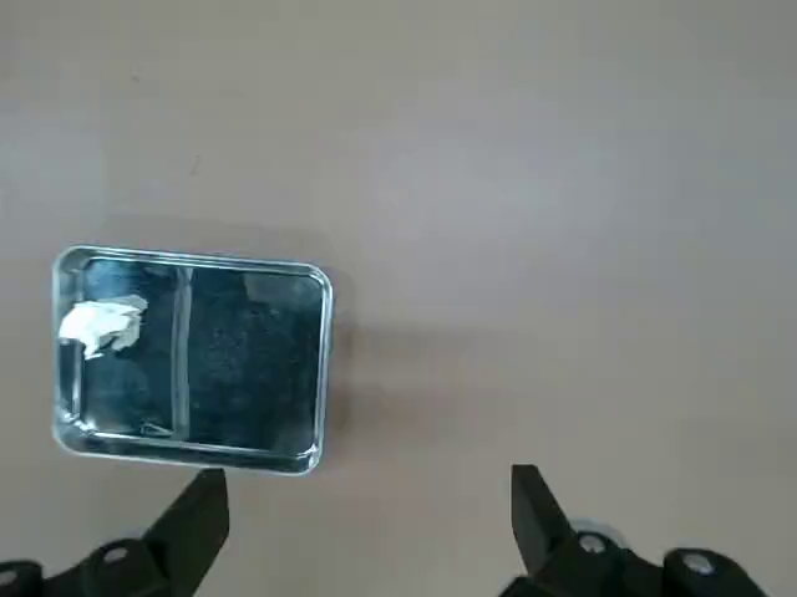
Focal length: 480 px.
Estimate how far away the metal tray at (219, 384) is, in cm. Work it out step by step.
True size ≈ 27.0 cm
Edge pixels: (54, 348), (326, 371)
Size in the image = sqrt((326 - 54)^2 + (371 - 348)^2) = 273 px
Depth = focal length * true size / size in the image = 480 * 27.0 / 273 = 47.5 cm
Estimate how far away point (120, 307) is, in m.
0.461
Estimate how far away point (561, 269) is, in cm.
44.3
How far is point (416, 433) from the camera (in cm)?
46.4
